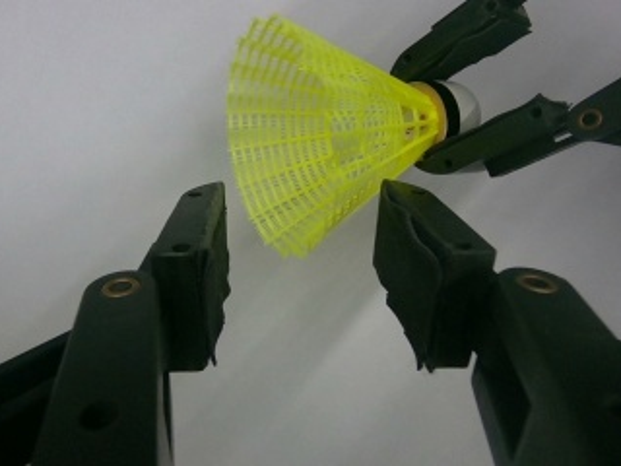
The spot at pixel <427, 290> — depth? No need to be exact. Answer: ~8 centimeters
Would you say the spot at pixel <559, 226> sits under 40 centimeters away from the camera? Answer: yes
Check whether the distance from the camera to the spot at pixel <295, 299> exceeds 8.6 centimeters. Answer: yes
